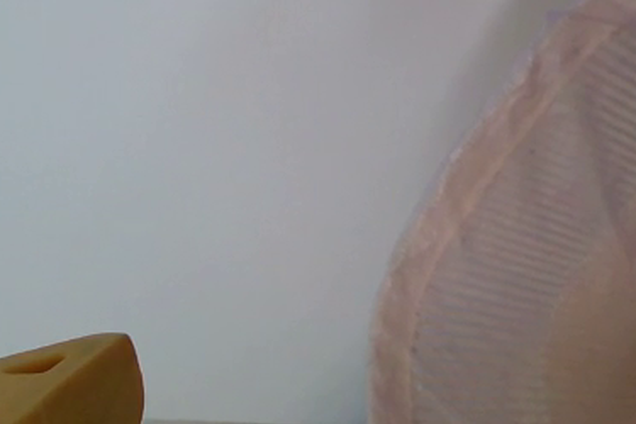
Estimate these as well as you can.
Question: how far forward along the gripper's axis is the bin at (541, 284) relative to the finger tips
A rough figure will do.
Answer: The approach depth from the fingertips to the bin at (541, 284) is about 8 in.

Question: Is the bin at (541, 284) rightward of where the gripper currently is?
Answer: Yes

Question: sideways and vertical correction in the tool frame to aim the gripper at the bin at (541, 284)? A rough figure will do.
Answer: To center the bin at (541, 284) on the tool axis, the gripper moves 2 in right and 6 in down.

